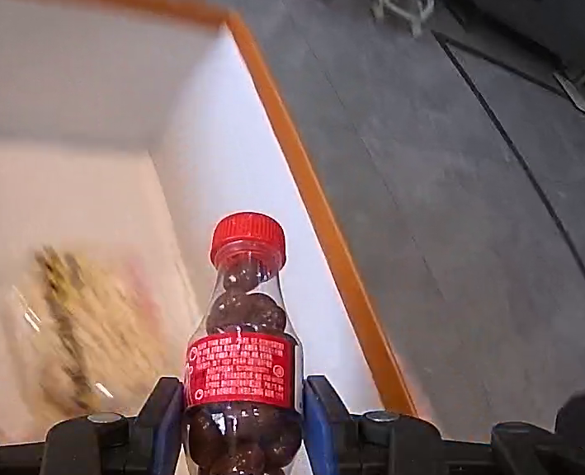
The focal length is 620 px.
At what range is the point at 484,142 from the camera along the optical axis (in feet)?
5.830

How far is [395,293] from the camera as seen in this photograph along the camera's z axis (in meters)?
1.110

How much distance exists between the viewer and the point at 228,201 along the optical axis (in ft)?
0.970

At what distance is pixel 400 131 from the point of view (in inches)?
58.12

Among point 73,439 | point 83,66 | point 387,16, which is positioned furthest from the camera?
point 387,16

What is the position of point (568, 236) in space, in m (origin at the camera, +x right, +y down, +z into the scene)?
(0.861, -0.006, 1.791)

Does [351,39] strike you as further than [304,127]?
Yes

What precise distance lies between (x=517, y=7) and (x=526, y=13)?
6.9cm

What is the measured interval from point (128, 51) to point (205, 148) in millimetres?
64

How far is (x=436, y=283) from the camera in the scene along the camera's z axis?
1209 mm

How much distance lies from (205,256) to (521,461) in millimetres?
240

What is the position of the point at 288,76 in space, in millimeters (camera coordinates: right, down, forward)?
(-6, -353, 1320)

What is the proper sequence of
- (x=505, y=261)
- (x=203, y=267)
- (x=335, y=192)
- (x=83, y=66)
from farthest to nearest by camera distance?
(x=505, y=261) > (x=335, y=192) > (x=203, y=267) > (x=83, y=66)

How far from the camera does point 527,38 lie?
261.1cm

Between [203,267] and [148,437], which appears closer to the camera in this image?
[148,437]

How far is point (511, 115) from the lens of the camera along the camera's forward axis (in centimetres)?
208.4

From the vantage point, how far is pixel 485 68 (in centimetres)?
220.4

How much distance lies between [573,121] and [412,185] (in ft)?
5.428

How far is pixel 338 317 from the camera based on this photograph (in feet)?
0.769

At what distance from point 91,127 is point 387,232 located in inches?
36.80

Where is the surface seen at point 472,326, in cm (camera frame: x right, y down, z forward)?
(36.5, 17.7, 120.2)

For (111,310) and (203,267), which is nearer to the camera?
(111,310)
